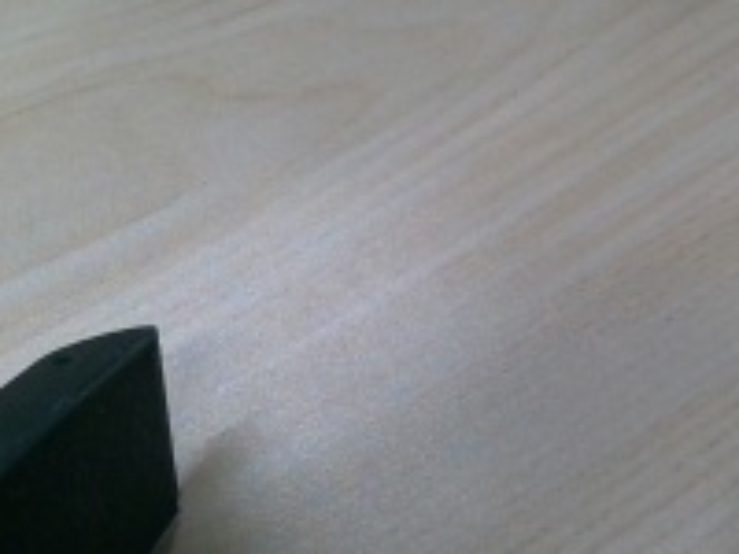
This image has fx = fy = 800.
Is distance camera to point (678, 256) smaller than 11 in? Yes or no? yes
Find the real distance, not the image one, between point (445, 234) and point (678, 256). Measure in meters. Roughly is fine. Roughly 0.05 m in a straight line.
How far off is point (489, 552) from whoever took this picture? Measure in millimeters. Roughly 125 mm from the viewpoint.
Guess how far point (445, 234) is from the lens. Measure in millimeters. I'd estimate 157 mm.
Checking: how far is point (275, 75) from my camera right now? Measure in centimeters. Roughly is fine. Estimated at 18 cm.
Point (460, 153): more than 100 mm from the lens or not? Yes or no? yes
